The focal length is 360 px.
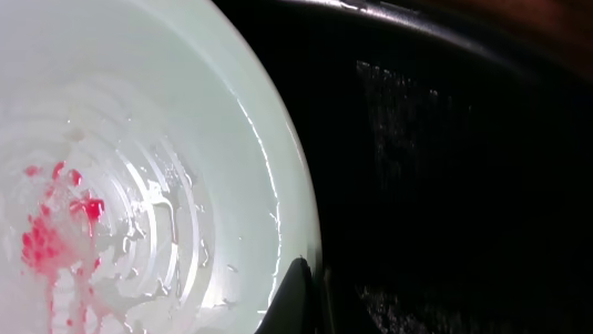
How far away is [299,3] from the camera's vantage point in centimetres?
10.0

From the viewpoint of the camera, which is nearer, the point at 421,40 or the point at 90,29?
the point at 421,40

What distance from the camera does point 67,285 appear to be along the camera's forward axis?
0.12m

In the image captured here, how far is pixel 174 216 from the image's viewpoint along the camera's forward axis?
4.57 inches

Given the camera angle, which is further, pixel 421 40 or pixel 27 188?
pixel 27 188

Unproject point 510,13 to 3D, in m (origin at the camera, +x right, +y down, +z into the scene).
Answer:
(0.065, -0.046, 0.105)

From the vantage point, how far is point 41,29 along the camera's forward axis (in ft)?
0.39

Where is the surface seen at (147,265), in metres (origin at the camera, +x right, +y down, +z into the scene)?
(-0.048, 0.032, 0.119)

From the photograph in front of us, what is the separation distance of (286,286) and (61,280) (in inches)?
3.61

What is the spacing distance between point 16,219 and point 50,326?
0.04m

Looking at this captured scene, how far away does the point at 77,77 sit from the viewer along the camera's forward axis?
0.390 ft

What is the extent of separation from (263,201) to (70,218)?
6.7cm

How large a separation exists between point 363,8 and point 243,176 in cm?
5.9

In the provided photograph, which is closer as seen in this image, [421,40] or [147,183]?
[421,40]

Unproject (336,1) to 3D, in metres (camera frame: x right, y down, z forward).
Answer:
(0.011, -0.046, 0.097)

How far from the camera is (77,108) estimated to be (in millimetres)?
120

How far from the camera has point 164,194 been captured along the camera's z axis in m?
0.12

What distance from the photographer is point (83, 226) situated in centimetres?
12.2

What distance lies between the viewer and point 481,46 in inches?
3.49

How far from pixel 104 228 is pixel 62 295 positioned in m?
0.03
